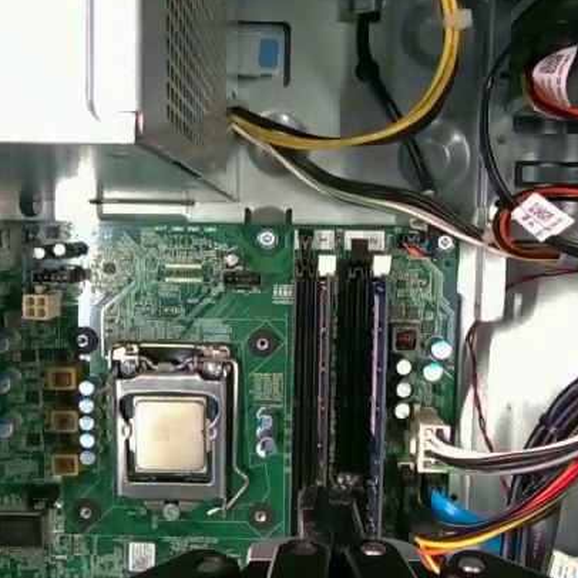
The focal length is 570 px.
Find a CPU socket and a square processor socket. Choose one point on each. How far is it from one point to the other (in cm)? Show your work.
CPU socket: pixel (172, 389), depth ≈ 23.3 cm
Square processor socket: pixel (170, 424), depth ≈ 23.4 cm
Difference across the image ≈ 1.5 cm
Depth difference = 23.4 - 23.3 = 0.1 cm
Distance = √(difference across the image² + depth difference²) = √(1.5² + 0.1²) = 1.5 cm
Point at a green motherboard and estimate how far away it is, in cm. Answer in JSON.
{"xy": [2, 363], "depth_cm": 23.8}
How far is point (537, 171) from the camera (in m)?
0.235
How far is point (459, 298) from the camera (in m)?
0.244
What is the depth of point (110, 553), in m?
0.245
